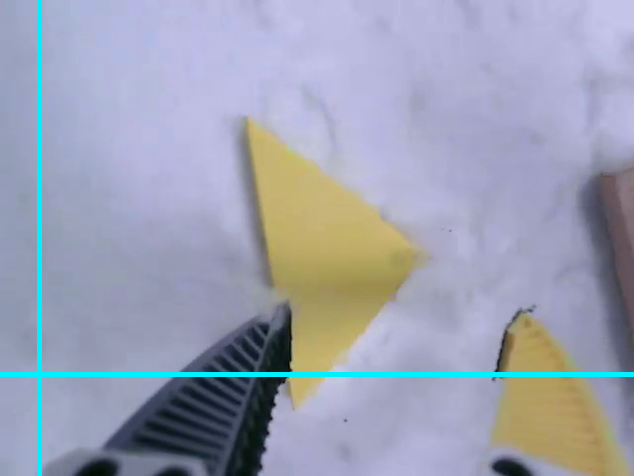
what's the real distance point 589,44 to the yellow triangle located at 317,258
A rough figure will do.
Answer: around 10 cm
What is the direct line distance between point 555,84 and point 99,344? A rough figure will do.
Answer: around 16 cm
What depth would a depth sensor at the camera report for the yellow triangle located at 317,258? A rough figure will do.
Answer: around 14 cm
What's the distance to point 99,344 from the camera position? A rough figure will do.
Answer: around 15 cm
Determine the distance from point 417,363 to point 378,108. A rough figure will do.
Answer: around 8 cm
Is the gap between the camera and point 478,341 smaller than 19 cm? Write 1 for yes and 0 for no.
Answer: 1
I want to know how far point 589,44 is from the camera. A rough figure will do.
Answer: around 13 cm
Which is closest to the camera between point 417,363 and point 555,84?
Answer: point 555,84
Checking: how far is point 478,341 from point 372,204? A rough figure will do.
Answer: around 6 cm
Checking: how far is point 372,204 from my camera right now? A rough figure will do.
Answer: around 14 cm
